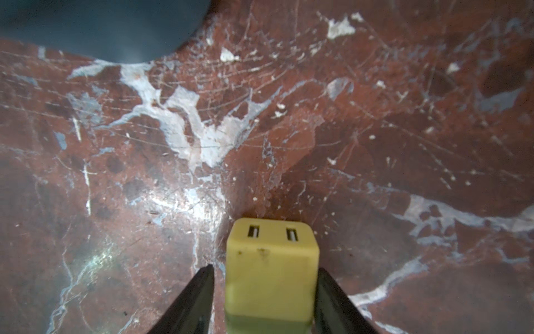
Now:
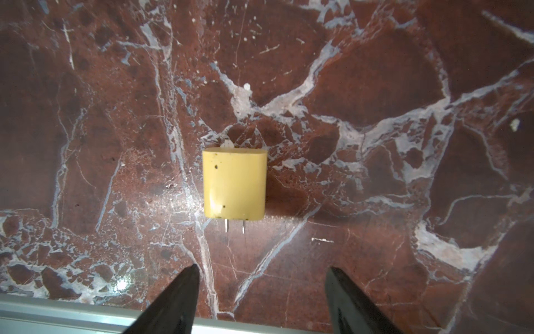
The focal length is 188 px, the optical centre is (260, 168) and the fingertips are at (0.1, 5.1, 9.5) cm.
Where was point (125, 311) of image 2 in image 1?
out of view
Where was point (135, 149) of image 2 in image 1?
[154, 308]
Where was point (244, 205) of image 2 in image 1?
out of view
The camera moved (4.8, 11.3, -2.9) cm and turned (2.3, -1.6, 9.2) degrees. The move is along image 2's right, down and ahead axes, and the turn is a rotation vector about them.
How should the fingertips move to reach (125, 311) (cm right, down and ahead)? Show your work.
Same point in image 1: out of view, so can't triangulate
Depth by eye ≈ 17.8 cm
Right of the camera ≈ -12.8 cm
Down from the camera ≈ 12.7 cm
From the fingertips = (right, down, depth) - fingertips = (-12.8, 12.7, 17.8) - (0.1, 5.1, 9.5) = (-12.9, 7.6, 8.3) cm
Between the fingers? no
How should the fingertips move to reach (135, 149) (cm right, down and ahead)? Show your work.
Same point in image 1: (154, 308)
Lens distortion: small
Corrected for the turn = (154, 308) rotated by (-2.3, 1.6, -9.2) degrees = (182, 333)
Parallax in y = 333 - 149 = 184 px
Pixels from centre = 333 - 168 = 165 px
Depth = (focal length * move down - pixels from centre * move ahead) / parallax = (188 * 11.3 - 165 * (-2.9)) / 184 = (2124.4 - (-478.5)) / 184 = 2602.9 / 184 = 14.1 cm
Right of the camera = (x - centre x) * depth / focal length = (135 - 260) * 14.1 / 188 = -9.4 cm
Down from the camera = (y - centre y) * depth / focal length = (149 - 168) * 14.1 / 188 = -1.4 cm
From the fingertips = (right, down, depth) - fingertips = (-9.4, -1.4, 14.1) - (0.1, 5.1, 9.5) = (-9.5, -6.5, 4.6) cm
Between the fingers? no
